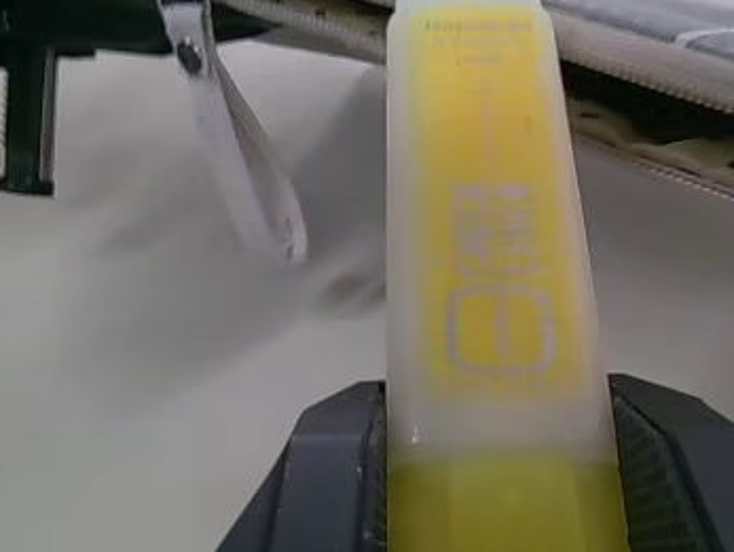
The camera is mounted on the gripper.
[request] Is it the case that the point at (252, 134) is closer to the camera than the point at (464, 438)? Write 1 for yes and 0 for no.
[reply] 0
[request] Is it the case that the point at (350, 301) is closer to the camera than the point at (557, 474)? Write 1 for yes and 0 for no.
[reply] 0
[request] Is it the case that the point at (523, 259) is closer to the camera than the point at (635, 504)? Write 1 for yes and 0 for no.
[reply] 0
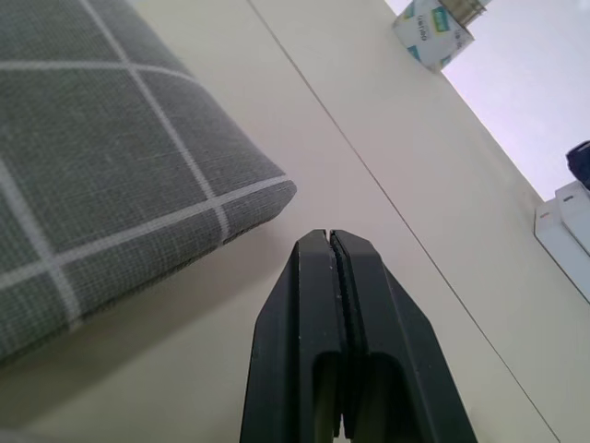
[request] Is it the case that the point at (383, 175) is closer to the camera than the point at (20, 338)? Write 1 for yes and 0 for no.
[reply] 0
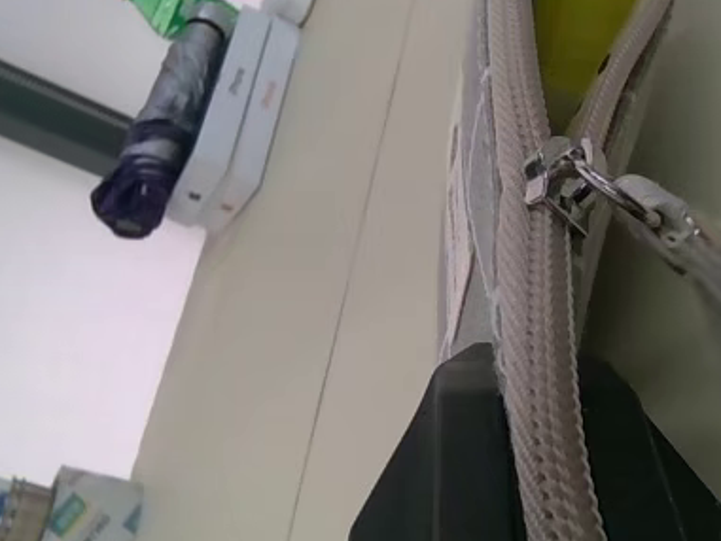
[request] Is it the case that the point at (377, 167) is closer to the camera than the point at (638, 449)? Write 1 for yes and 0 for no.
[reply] 0
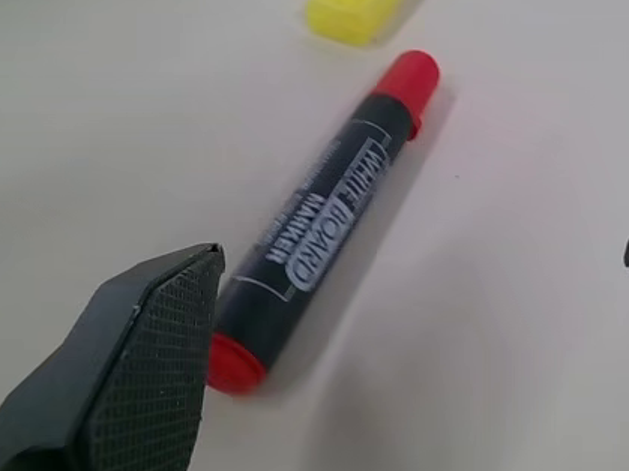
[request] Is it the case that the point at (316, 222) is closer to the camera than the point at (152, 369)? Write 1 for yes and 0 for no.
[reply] 0
